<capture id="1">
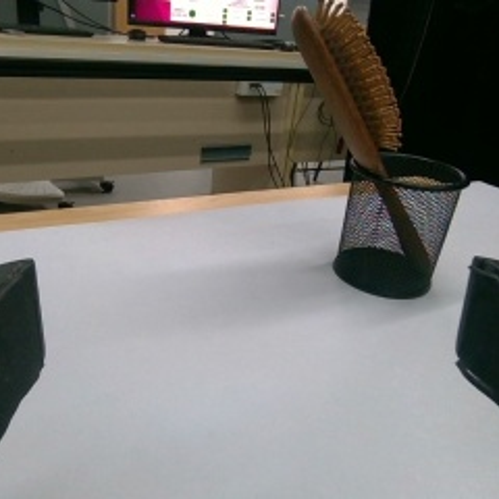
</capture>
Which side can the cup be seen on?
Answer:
right
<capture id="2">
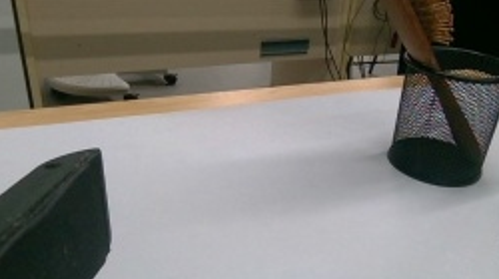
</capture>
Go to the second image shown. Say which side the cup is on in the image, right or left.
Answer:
right
